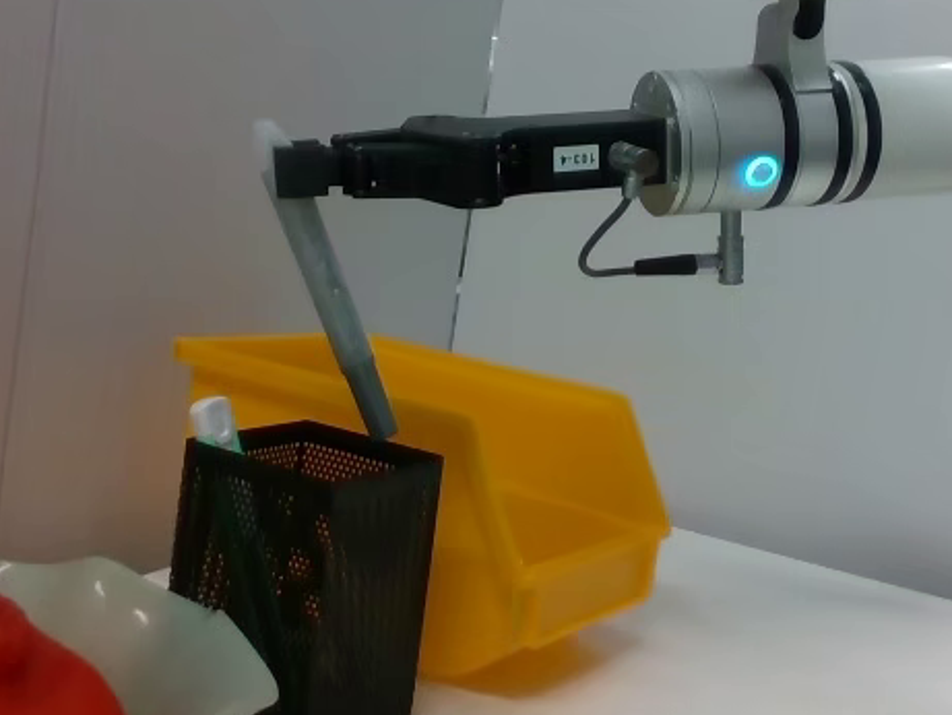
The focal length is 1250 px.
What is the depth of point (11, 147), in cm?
56.2
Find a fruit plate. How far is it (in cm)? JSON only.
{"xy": [193, 666], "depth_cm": 41.9}
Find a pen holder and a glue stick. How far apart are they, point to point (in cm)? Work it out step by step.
Pen holder: pixel (310, 587), depth ≈ 43.7 cm
Glue stick: pixel (217, 424), depth ≈ 46.6 cm
Gap in the image plane ≈ 6.6 cm
Depth gap = 46.6 − 43.7 = 2.9 cm
Total distance = √(gap in the image plane² + depth gap²) = √(6.6² + 2.9²) = 7.2 cm
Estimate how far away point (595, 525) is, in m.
0.622
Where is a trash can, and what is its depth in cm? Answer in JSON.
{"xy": [533, 484], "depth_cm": 65.2}
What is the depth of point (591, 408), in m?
0.632
